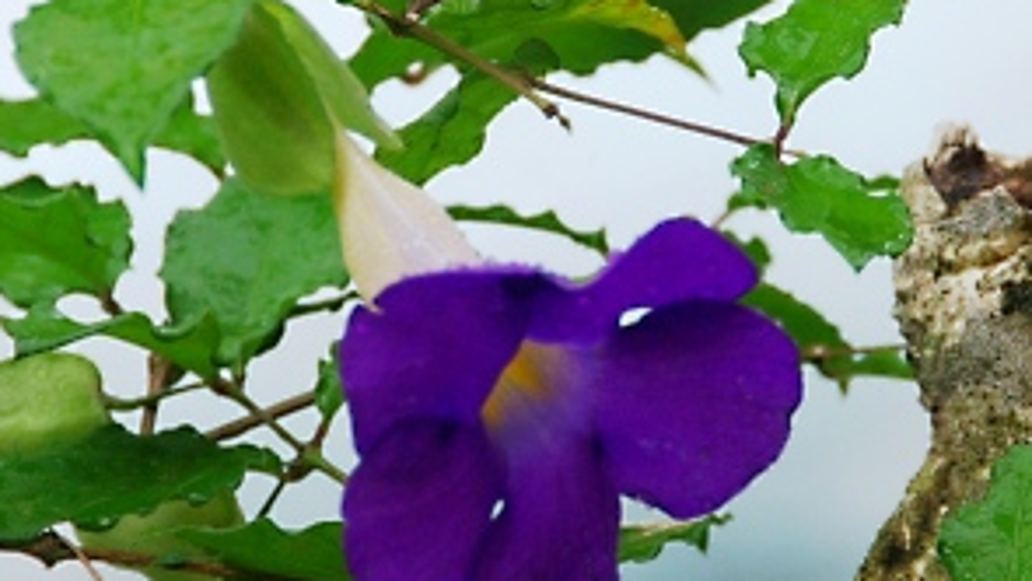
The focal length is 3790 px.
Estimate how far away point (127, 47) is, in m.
0.336
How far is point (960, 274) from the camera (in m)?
0.489
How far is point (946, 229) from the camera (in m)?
0.494
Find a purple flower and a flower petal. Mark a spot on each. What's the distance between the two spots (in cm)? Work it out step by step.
Purple flower: pixel (550, 428), depth ≈ 38.8 cm
Flower petal: pixel (421, 523), depth ≈ 37.2 cm
Offset in the image plane ≈ 1.5 cm
Depth offset = 38.8 − 37.2 = 1.6 cm
Straight-line distance = √(offset in the image plane² + depth offset²) = √(1.5² + 1.6²) = 2.2 cm
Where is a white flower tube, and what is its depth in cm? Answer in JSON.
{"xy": [390, 222], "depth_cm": 38.2}
